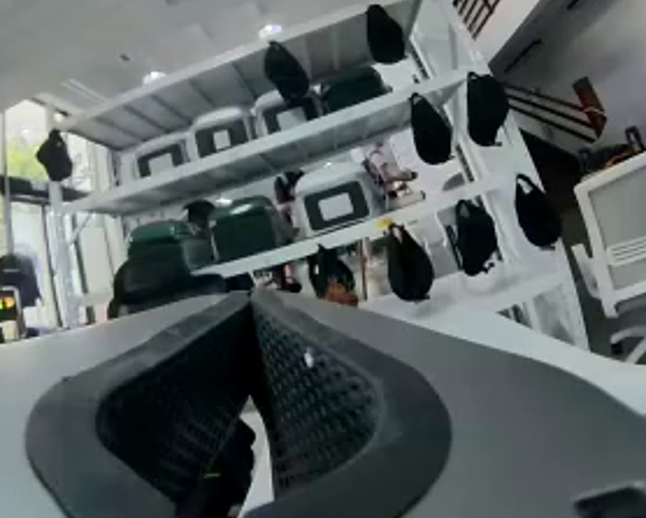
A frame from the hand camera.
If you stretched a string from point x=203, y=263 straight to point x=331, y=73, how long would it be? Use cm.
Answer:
About 122.6 cm.
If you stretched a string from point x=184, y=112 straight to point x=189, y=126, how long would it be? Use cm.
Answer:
About 20.3 cm.
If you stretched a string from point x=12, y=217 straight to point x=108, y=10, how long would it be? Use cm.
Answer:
About 391.4 cm.
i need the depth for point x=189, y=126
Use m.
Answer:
About 1.851 m.
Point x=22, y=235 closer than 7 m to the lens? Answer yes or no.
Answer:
Yes.
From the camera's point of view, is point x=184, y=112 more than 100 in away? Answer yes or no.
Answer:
No.
